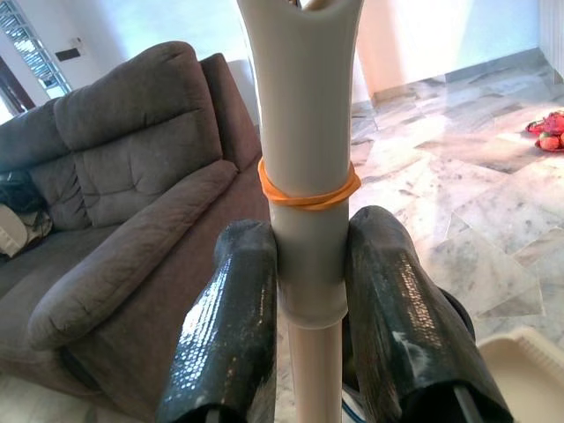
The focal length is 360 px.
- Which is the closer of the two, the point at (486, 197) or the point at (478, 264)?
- The point at (478, 264).
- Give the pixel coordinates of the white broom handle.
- (307, 177)
